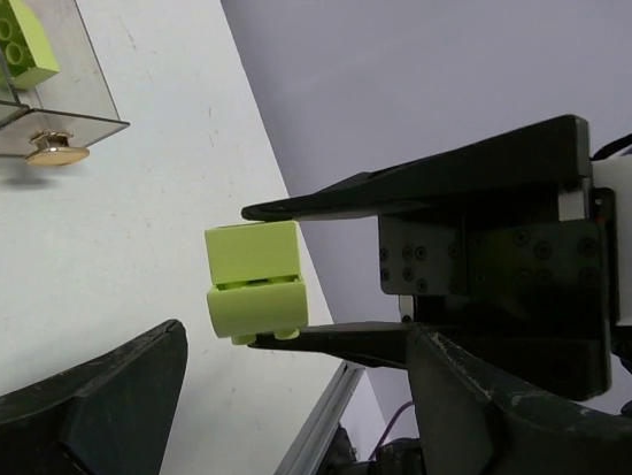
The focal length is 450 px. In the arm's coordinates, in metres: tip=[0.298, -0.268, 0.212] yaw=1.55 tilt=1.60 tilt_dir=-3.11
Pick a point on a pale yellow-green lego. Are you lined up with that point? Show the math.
Pale yellow-green lego: pixel (256, 296)
Where the gripper would land if it went straight down: (291, 332)
Offset right in the image ≈ -0.013 m
Offset up in the image ≈ 0.008 m
Image right, in the arm's axes = (cos(yaw), sin(yaw)) = (cos(1.55), sin(1.55)) = (0.021, 1.000)
Image up, in the arm's axes = (-sin(yaw), cos(yaw)) = (-1.000, 0.021)
Move = offset right · image right + offset up · image up = -0.013 · (0.021, 1.000) + 0.008 · (-1.000, 0.021) = (-0.008, -0.013) m
New position = tip + move = (0.298, -0.268) + (-0.008, -0.013) = (0.290, -0.281) m
Distance to move = √((-0.008)² + (-0.013)²) = 0.015 m
Lined up (within 0.02 m)? 0.015 < 0.02, so yes
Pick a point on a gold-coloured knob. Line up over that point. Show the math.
Gold-coloured knob: pixel (55, 152)
Where the gripper would land if it went straight down: (291, 332)
Offset right in the image ≈ -0.043 m
Offset up in the image ≈ 0.155 m
Image right, in the arm's axes = (cos(yaw), sin(yaw)) = (cos(1.55), sin(1.55)) = (0.021, 1.000)
Image up, in the arm's axes = (-sin(yaw), cos(yaw)) = (-1.000, 0.021)
Move = offset right · image right + offset up · image up = -0.043 · (0.021, 1.000) + 0.155 · (-1.000, 0.021) = (-0.156, -0.040) m
New position = tip + move = (0.298, -0.268) + (-0.156, -0.040) = (0.142, -0.308) m
Distance to move = √((-0.156)² + (-0.040)²) = 0.161 m
Lined up before moving (within 0.02 m)? 0.161 ≥ 0.02, so no
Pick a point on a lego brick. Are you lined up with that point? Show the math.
Lego brick: pixel (246, 252)
Where the gripper would land if it went straight down: (291, 332)
Offset right in the image ≈ -0.019 m
Offset up in the image ≈ 0.025 m
Image right, in the arm's axes = (cos(yaw), sin(yaw)) = (cos(1.55), sin(1.55)) = (0.021, 1.000)
Image up, in the arm's axes = (-sin(yaw), cos(yaw)) = (-1.000, 0.021)
Move = offset right · image right + offset up · image up = -0.019 · (0.021, 1.000) + 0.025 · (-1.000, 0.021) = (-0.025, -0.018) m
New position = tip + move = (0.298, -0.268) + (-0.025, -0.018) = (0.273, -0.286) m
Distance to move = √((-0.025)² + (-0.018)²) = 0.031 m
Lined up (within 0.02 m)? 0.031 ≥ 0.02, so no
